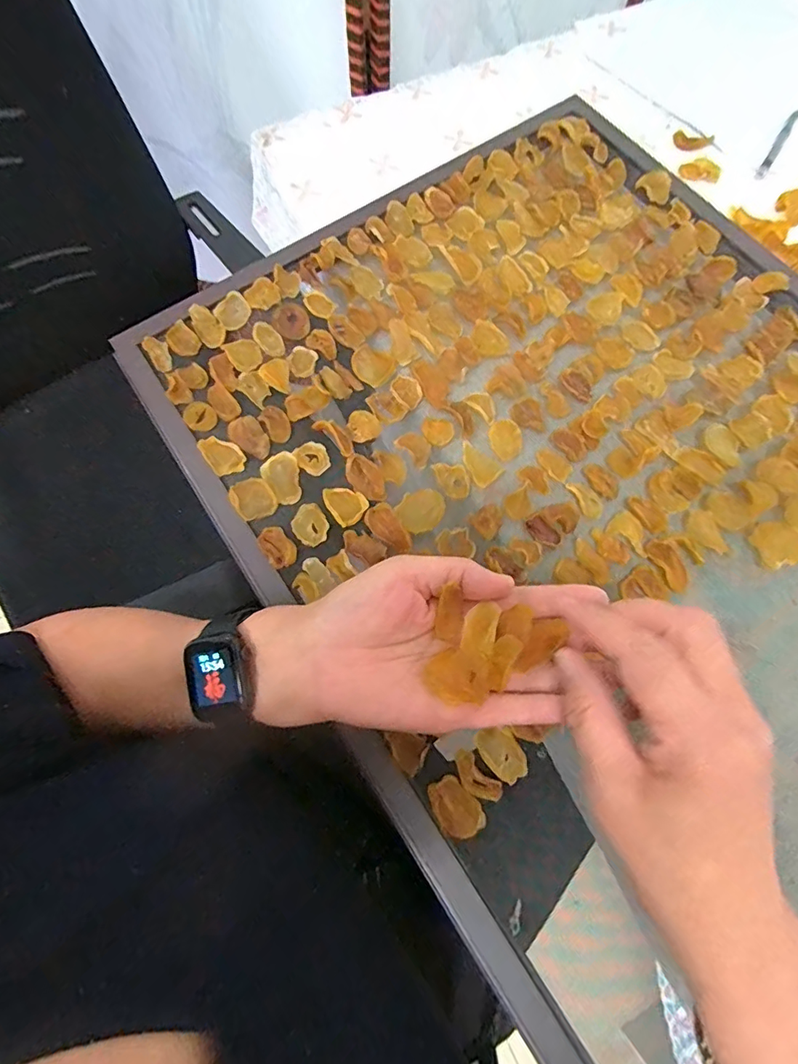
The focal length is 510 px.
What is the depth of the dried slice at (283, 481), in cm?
36.4
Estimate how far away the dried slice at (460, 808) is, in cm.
29.1
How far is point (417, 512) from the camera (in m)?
0.357
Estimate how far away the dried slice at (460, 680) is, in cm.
25.5
